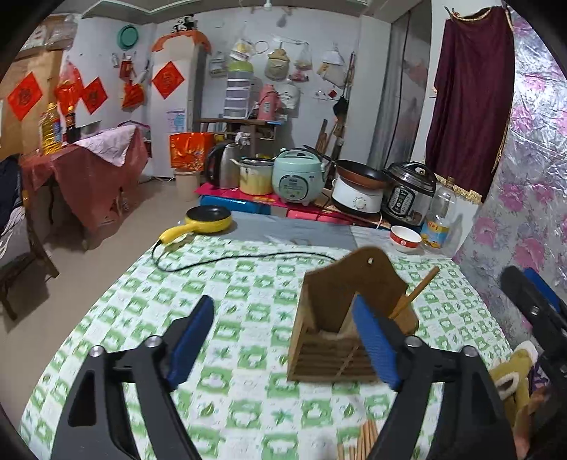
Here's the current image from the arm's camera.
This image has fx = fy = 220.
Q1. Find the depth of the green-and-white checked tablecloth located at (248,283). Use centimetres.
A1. Its depth is about 44.7 centimetres.

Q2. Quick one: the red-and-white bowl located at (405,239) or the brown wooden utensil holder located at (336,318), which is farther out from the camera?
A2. The red-and-white bowl is the farther one.

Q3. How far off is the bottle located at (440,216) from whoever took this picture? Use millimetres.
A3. 666 millimetres, roughly.

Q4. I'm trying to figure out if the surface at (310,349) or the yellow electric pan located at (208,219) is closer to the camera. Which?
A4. Pretty sure it's the surface at (310,349).

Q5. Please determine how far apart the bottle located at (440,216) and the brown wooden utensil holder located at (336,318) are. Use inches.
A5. It's about 26.6 inches.

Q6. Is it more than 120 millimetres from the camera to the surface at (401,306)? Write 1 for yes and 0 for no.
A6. 1

